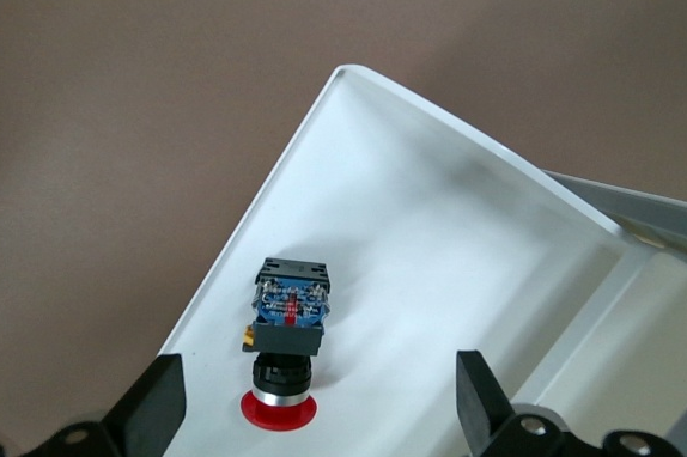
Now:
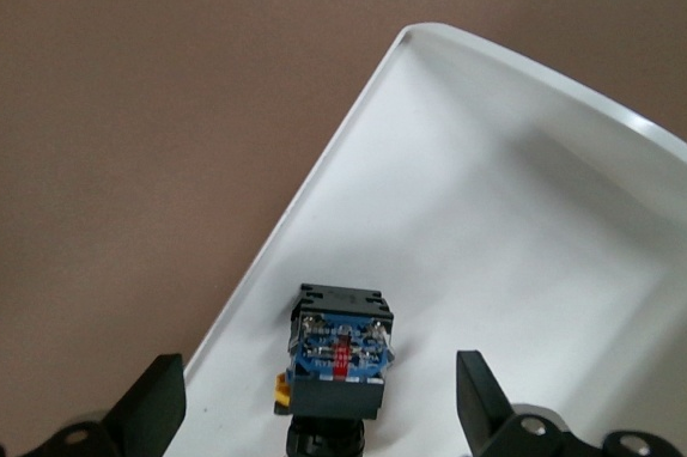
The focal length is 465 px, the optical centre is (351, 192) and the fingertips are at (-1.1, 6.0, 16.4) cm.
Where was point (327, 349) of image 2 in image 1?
[280, 303]
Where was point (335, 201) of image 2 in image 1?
[290, 195]
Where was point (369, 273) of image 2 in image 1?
[316, 249]
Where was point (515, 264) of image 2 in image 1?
[431, 244]
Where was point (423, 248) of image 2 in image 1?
[358, 231]
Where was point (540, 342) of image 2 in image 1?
[453, 302]
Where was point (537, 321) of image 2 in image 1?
[450, 286]
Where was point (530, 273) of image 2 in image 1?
[443, 250]
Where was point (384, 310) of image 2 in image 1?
[323, 276]
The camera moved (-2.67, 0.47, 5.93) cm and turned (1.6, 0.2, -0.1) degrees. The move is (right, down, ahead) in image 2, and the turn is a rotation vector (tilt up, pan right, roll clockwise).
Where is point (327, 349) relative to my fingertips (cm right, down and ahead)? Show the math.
Same point in image 1: (280, 303)
Lens distortion: small
Corrected for the turn = (280, 303) rotated by (-1.6, -0.2, 0.1) degrees = (278, 317)
Parallax in x = 278 - 327 = -49 px
Pixels from centre = 278 - 351 = -73 px
Depth = (focal length * move right - pixels from centre * move ahead) / parallax = (465 * (-2.67) - (-73) * 5.93) / (-49) = (-1241.55 - (-432.89)) / (-49) = -808.66 / (-49) = 16.5 cm
Right of the camera = (x - centre x) * depth / focal length = (327 - 351) * 16.5 / 465 = -0.9 cm
Down from the camera = (y - centre y) * depth / focal length = (349 - 192) * 16.5 / 465 = 5.6 cm
From the fingertips = (right, down, depth) - fingertips = (-0.9, 5.6, 16.5) - (-1.1, 6.0, 16.4) = (0.2, -0.4, 0.1) cm
Between the fingers? yes
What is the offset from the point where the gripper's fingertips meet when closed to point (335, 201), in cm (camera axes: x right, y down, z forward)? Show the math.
Same point in image 1: (290, 195)
Lens distortion: small
Corrected for the turn = (290, 195) rotated by (-1.6, -0.2, 0.1) degrees = (288, 208)
Parallax in x = 288 - 335 = -47 px
Pixels from centre = 288 - 351 = -63 px
Depth = (focal length * move right - pixels from centre * move ahead) / parallax = (465 * (-2.67) - (-63) * 5.93) / (-47) = (-1241.55 - (-373.59)) / (-47) = -867.96 / (-47) = 18.5 cm
Right of the camera = (x - centre x) * depth / focal length = (335 - 351) * 18.5 / 465 = -0.6 cm
Down from the camera = (y - centre y) * depth / focal length = (201 - 192) * 18.5 / 465 = 0.4 cm
From the fingertips = (right, down, depth) - fingertips = (-0.6, 0.4, 18.5) - (-1.1, 6.0, 16.4) = (0.5, -5.6, 2.1) cm
Between the fingers? no
